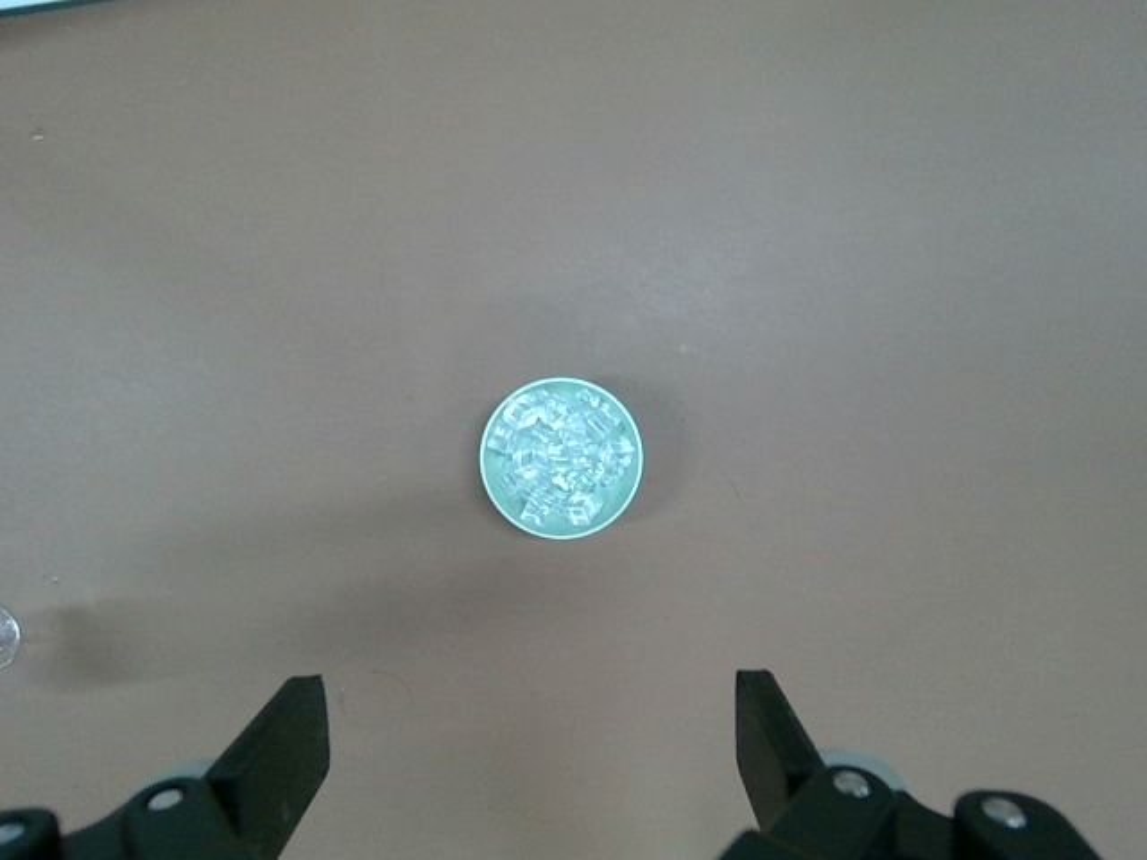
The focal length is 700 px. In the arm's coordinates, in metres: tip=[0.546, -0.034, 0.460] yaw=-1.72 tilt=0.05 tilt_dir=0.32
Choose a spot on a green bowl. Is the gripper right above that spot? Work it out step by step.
Green bowl: pixel (615, 497)
Where the gripper would land: (571, 466)
Error right in the image ≈ 0.037 m
Error up in the image ≈ -0.026 m
Image right, in the arm's axes = (cos(yaw), sin(yaw)) = (cos(-1.72), sin(-1.72)) = (-0.149, -0.989)
Image up, in the arm's axes = (-sin(yaw), cos(yaw)) = (0.989, -0.149)
Move = error right × image right + error up × image up = 0.037 × (-0.149, -0.989) + (-0.026) × (0.989, -0.149) = (-0.031, -0.033) m
Target = tip + move = (0.546, -0.034) + (-0.031, -0.033) = (0.515, -0.067) m
Distance to move = √((-0.031)² + (-0.033)²) = 0.045 m
Lined up (within 0.02 m)? 0.045 ≥ 0.02, so no
